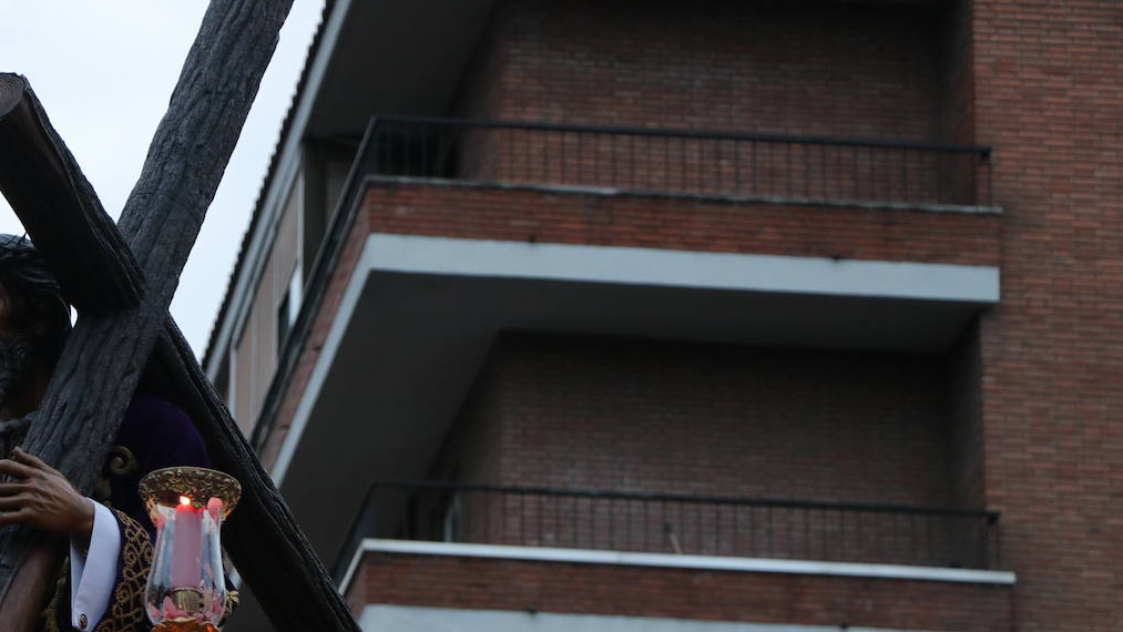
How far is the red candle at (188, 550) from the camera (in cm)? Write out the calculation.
Edges: (184, 503), (192, 588)
Real size ~ 21.6 cm
Size in pixels = sqrt((192 - 184)**2 + (588 - 503)**2) = 85 px
Focal length ~ 5410 px
Depth = focal length * real size / size in pixels = 5410 * 21.6 / 85 = 1374.8 cm
